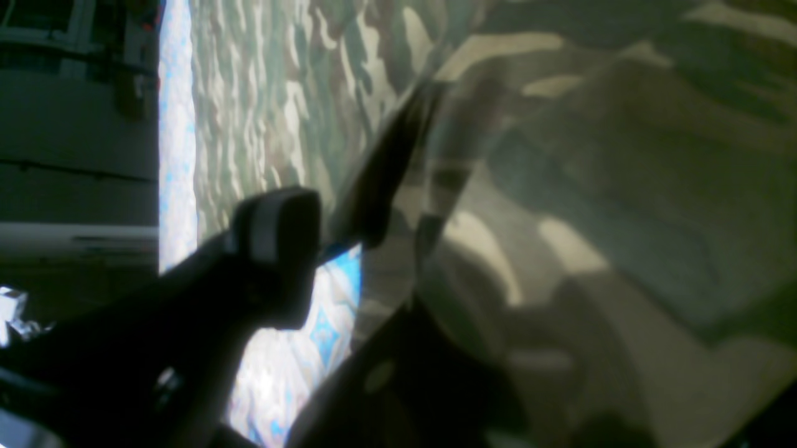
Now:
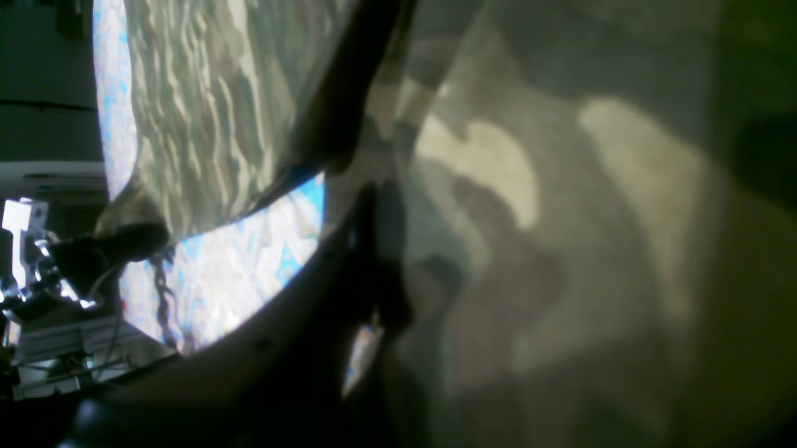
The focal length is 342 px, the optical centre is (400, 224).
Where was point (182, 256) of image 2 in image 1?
hidden
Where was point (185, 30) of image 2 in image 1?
[248, 130]
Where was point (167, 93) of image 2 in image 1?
[226, 175]
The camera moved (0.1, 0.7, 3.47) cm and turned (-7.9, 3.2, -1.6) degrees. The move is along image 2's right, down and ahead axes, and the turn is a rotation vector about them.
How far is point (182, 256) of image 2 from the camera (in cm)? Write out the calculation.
In image 1: hidden, so can't triangulate
Depth by eye ≈ 27.7 cm
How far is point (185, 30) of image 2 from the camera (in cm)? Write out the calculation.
In image 1: (248, 130)
Lens distortion: small
With the camera's turn undone = (248, 130) rotated by (7.9, -3.2, 1.6) degrees = (220, 69)
Disparity in y = 69 − 30 = 39 px
Pixels from centre = 69 − 224 = -155 px
Depth = (focal length × move down − pixels from centre × move ahead) ÷ disparity = (342 × 0.7 − (-155) × 3.47) ÷ 39 = (239.4 − (-537.85)) ÷ 39 = 777.25 ÷ 39 = 19.9 cm
